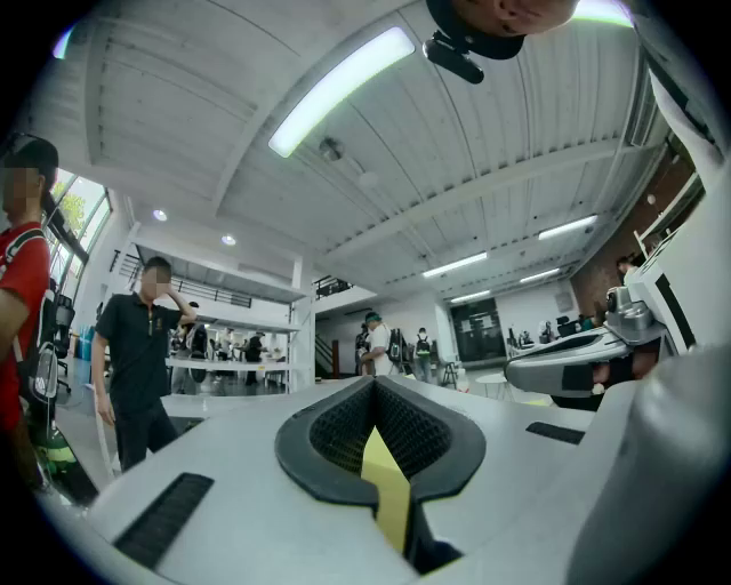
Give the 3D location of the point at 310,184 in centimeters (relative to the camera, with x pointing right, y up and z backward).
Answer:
(-72.5, 124.5, -176.6)

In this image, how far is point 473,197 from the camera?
1797mm

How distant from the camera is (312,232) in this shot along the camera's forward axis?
2.582 metres

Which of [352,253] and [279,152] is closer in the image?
[279,152]

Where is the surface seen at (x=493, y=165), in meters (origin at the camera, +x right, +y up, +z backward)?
(1.450, 1.505, -1.529)

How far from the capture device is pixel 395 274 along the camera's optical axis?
4.263m

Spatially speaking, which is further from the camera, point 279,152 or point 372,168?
point 372,168

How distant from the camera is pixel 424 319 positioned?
202.44 inches

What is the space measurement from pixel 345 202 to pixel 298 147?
88.5 centimetres

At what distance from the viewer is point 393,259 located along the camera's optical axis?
3.570m

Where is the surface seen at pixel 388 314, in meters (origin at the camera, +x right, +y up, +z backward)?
(0.560, -0.798, -5.730)

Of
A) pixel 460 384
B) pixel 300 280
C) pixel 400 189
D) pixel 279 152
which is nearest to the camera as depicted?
pixel 460 384

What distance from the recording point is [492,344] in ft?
17.477

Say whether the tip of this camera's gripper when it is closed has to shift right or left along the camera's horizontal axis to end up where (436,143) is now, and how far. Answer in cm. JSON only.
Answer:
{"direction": "right", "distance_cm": 64.8}

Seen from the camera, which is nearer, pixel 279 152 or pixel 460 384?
pixel 460 384

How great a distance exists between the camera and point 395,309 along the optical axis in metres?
5.668

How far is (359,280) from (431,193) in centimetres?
240.8

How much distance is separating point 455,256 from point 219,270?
397.7 cm

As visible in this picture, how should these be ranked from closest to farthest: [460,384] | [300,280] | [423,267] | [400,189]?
[460,384]
[400,189]
[300,280]
[423,267]

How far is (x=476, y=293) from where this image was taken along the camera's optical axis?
521.1 centimetres

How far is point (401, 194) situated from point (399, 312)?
4067 mm

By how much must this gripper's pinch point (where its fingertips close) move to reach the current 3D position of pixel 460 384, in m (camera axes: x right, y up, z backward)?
(0.442, -0.423, -0.650)

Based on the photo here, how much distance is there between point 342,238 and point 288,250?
2.923 feet

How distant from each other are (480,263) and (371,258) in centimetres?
275.7

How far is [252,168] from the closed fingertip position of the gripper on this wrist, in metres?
2.308

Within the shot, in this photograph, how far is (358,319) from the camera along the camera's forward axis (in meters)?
6.078

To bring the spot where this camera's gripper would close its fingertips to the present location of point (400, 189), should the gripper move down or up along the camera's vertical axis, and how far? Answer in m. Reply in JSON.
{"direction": "up", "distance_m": 1.323}
